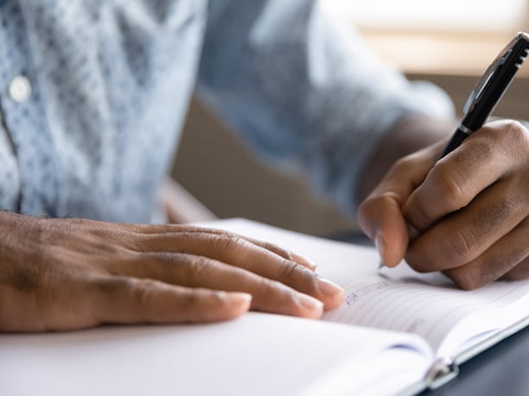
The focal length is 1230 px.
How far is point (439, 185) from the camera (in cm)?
54.5
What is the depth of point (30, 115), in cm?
73.9
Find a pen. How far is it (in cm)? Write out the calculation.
Location: (489, 91)
Endpoints: (379, 268), (527, 34)
Span in pixels = sqrt((527 - 379)^2 + (268 - 34)^2) = 277 px
True span: about 13.0 cm
Depth = focal length * true span / span in pixels = 1230 * 13.0 / 277 = 57.7 cm
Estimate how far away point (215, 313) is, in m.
0.48
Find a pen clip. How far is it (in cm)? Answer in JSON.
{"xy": [500, 65], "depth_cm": 56.8}
